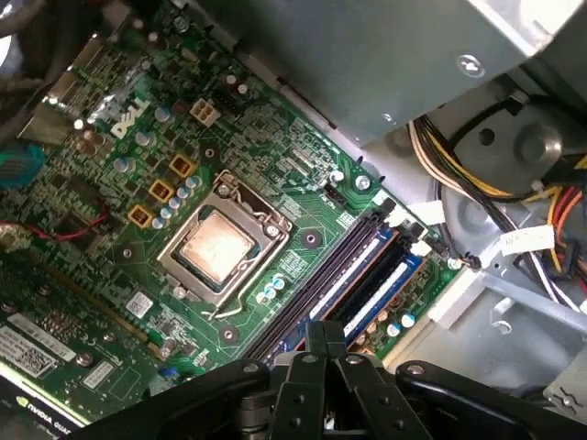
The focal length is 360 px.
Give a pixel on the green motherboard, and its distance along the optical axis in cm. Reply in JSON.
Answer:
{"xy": [120, 182], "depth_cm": 20.3}

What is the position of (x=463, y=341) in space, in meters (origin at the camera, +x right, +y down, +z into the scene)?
(0.111, 0.077, 0.235)

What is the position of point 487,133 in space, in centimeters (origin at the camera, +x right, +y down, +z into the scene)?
(11.6, -5.4, 21.5)

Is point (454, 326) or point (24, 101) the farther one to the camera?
point (454, 326)

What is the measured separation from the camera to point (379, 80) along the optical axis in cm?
11.6

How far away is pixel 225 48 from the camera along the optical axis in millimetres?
199

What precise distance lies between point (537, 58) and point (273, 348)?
221 millimetres

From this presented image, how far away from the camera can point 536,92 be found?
21.2cm

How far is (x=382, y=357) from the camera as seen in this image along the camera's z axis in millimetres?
226

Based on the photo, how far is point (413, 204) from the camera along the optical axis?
21.5 centimetres

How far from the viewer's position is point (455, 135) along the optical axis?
21.3cm

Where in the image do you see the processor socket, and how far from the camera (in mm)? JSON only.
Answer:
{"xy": [217, 247], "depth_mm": 203}

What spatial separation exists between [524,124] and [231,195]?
0.587 feet

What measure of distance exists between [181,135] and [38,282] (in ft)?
0.351

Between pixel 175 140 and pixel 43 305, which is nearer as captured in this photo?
pixel 43 305

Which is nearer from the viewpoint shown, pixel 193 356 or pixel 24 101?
pixel 24 101

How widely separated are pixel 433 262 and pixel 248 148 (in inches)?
4.97

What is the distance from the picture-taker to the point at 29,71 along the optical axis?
5.40 inches

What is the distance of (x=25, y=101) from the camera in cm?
14.6
